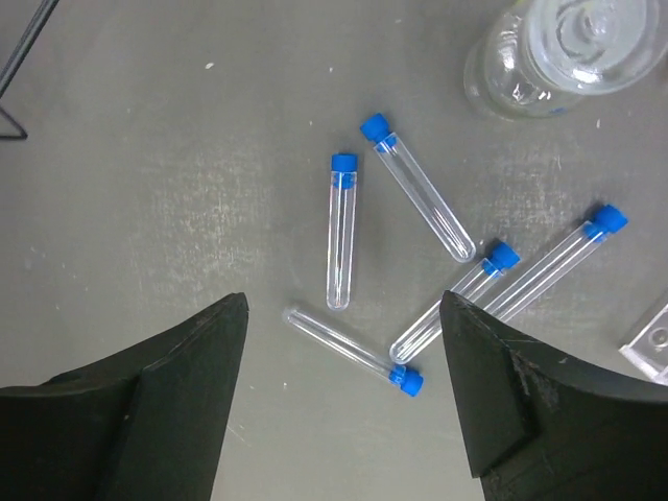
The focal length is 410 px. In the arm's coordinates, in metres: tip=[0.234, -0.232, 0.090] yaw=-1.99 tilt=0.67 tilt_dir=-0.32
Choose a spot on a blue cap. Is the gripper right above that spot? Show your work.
Blue cap: pixel (407, 378)
Where the gripper would land: (354, 257)
Gap right in the image ≈ 0.030 m
Gap up in the image ≈ -0.068 m
Image right, in the arm's axes = (cos(yaw), sin(yaw)) = (cos(-1.99), sin(-1.99)) = (-0.407, -0.913)
Image up, in the arm's axes = (-sin(yaw), cos(yaw)) = (0.913, -0.407)
Move = gap right * image right + gap up * image up = 0.030 * (-0.407, -0.913) + (-0.068) * (0.913, -0.407) = (-0.074, 0.000) m
New position = tip + move = (0.234, -0.232) + (-0.074, 0.000) = (0.160, -0.232) m
Distance to move = sqrt((-0.074)^2 + 0.000^2) = 0.074 m
Lined up (within 0.02 m)? 0.074 >= 0.02, so no
